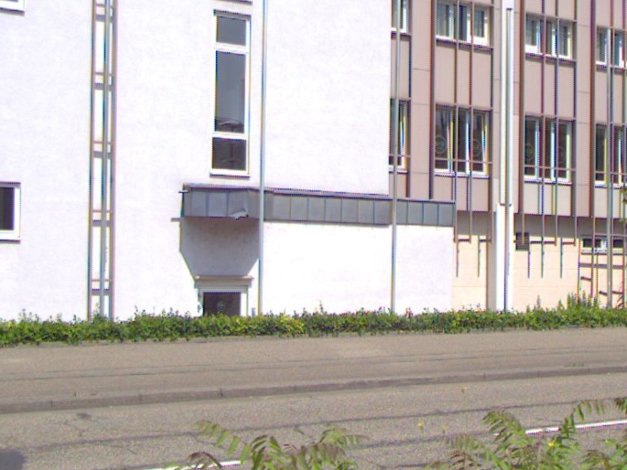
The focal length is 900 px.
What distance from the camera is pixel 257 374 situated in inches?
453

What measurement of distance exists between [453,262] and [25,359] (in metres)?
20.7

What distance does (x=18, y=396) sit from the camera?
9.91 m

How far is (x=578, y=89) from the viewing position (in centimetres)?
3319

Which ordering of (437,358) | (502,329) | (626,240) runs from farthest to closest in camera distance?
(626,240)
(502,329)
(437,358)

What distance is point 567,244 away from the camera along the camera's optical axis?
33.5 meters

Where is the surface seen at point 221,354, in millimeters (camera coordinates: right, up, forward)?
(-1352, -1701, 13344)

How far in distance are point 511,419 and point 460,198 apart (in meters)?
21.8

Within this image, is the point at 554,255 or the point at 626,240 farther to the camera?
the point at 554,255

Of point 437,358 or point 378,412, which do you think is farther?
point 437,358

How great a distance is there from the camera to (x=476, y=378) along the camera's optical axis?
12610mm

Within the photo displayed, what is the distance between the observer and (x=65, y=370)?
1132 centimetres

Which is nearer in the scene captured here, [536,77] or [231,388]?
[231,388]

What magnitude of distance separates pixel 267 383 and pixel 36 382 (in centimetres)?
275

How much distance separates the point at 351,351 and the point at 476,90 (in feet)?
60.9

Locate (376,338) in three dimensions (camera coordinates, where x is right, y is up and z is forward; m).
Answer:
(1.14, -1.78, 15.99)

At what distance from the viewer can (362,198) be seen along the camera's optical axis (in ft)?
81.3

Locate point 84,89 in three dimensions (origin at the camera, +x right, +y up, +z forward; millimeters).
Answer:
(-5353, 3302, 21338)

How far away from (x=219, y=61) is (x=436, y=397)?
16.5 m

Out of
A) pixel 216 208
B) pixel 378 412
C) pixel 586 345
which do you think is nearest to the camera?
pixel 378 412

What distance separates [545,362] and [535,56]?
67.8 feet

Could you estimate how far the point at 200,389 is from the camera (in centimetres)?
1085

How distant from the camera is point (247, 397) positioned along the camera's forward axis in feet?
34.5
